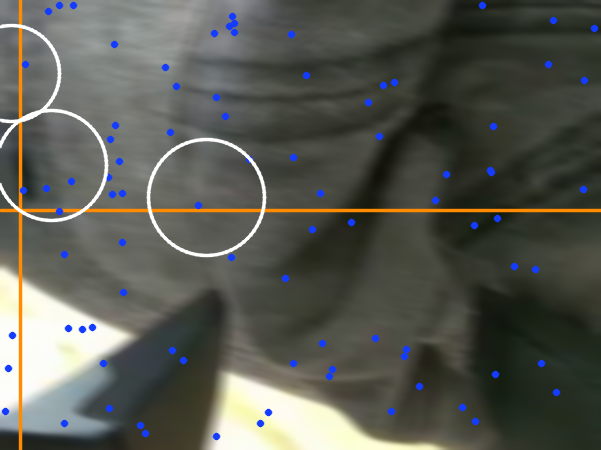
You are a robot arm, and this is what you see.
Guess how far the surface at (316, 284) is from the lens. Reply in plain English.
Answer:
The camera is 9.9 cm from the surface at (316, 284).
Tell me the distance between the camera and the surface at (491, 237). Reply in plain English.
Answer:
Roughly 11.2 cm from the viewpoint.
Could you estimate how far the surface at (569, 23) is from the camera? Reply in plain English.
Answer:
10.0 cm from the camera.
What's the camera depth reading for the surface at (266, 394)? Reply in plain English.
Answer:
About 18.1 cm from the camera.
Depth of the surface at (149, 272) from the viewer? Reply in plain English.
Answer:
Somewhere near 11.8 cm.
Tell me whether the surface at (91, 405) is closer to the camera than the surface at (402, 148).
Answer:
yes
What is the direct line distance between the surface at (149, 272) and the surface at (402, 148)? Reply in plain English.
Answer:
Around 6.2 cm, point to point.
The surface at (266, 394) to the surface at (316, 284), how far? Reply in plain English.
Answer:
Just about 9.5 cm.
